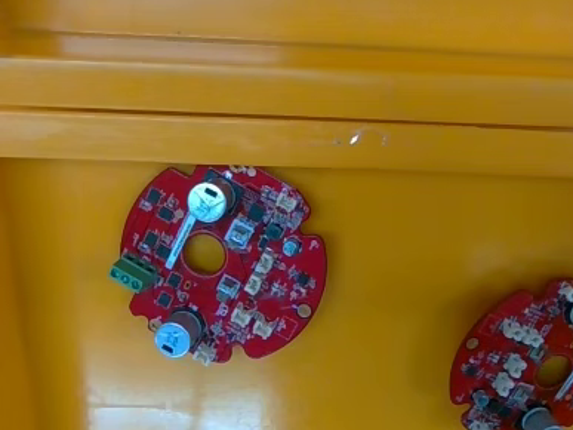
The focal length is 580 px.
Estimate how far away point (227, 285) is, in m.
0.26
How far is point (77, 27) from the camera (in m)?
0.23
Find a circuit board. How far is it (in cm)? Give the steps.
Position in the image: (267, 282)
Endpoints: (133, 206), (313, 314)
Size in pixels = √((313 − 133)² + (314 − 206)²) = 210 px
Actual size ≈ 9.2 cm
Depth = focal length × actual size / size in pixels = 580 × 9.2 / 210 = 25.4 cm
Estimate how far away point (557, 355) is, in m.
0.28
